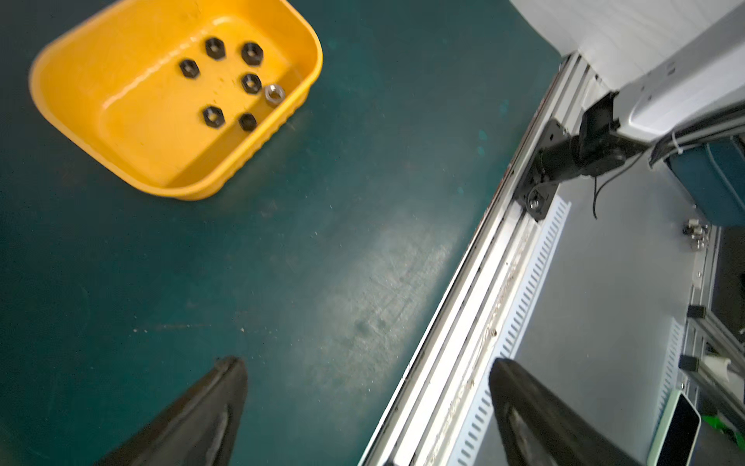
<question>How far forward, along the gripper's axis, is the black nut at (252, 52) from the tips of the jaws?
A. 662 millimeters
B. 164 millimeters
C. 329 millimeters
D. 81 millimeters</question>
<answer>C. 329 millimeters</answer>
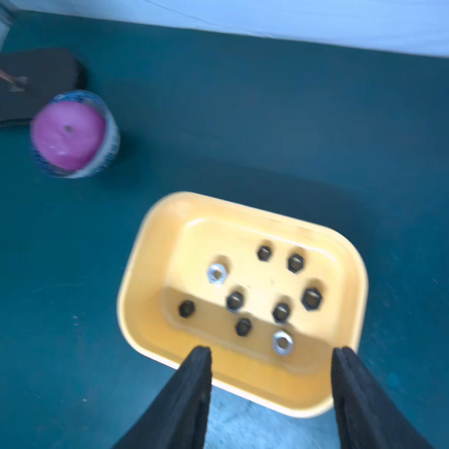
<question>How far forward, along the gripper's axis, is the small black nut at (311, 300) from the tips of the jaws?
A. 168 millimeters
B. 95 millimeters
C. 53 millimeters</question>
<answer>A. 168 millimeters</answer>
